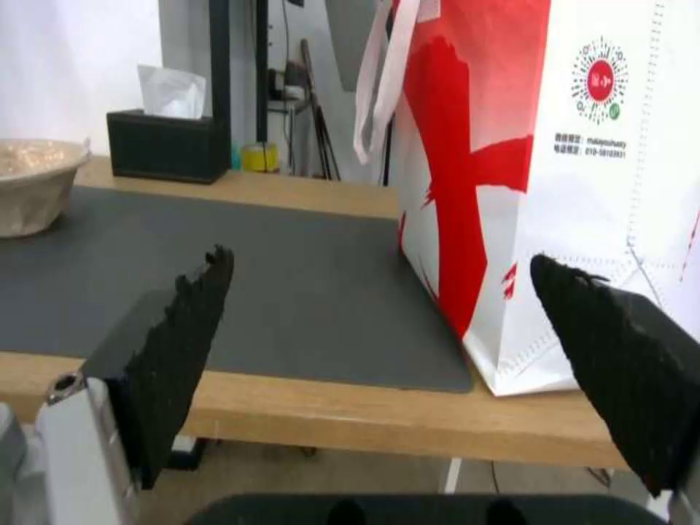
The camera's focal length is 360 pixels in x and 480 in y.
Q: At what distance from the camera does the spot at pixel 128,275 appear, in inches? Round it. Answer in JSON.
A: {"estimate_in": 16}
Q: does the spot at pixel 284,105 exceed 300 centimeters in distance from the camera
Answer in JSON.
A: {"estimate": false}
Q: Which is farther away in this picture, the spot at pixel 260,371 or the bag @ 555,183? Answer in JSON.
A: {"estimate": "spot at pixel 260,371"}
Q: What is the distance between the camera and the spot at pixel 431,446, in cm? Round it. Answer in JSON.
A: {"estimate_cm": 27}
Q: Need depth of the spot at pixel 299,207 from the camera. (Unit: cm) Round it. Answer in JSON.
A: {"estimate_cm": 66}
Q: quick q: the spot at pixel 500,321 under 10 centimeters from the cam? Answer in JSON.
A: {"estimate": false}
